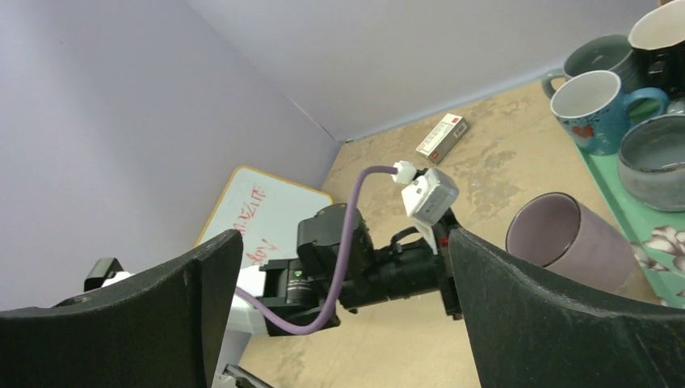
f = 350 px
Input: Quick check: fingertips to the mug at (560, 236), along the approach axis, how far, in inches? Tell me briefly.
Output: About 4.9 inches along the axis.
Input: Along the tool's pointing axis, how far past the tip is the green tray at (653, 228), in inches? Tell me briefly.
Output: Close to 5.9 inches.
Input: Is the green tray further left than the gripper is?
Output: No
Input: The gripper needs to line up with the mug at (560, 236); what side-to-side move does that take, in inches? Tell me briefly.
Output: 9.1 inches to the right.
